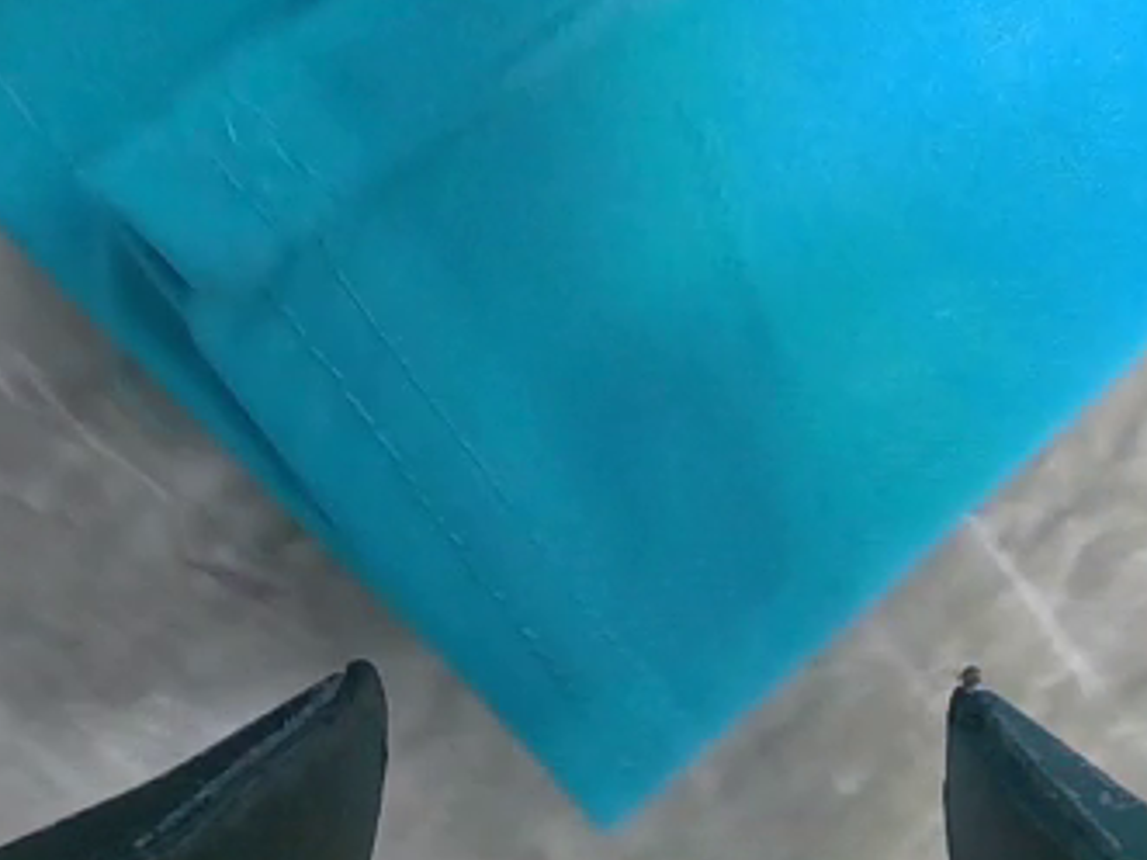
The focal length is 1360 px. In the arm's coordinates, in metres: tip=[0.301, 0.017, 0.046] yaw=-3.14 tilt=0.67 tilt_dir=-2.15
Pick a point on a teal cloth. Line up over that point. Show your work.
Teal cloth: at (632, 143)
Spot straight below the gripper: (566, 602)
Error right in the picture ≈ 0.010 m
Error up in the picture ≈ 0.058 m
Picture right, in the arm's axes = (cos(yaw), sin(yaw)) = (cos(-3.14), sin(-3.14)) = (-1.000, -0.002)
Picture up, in the arm's axes = (-sin(yaw), cos(yaw)) = (0.002, -1.000)
Move = error right × picture right + error up × picture up = 0.010 × (-1.000, -0.002) + 0.058 × (0.002, -1.000) = (-0.010, -0.058) m
Target = tip + move = (0.301, 0.017) + (-0.010, -0.058) = (0.291, -0.041) m
Length of the move = √((-0.010)² + (-0.058)²) = 0.059 m
Lined up to begin with (within 0.02 m)? 0.059 ≥ 0.02, so no
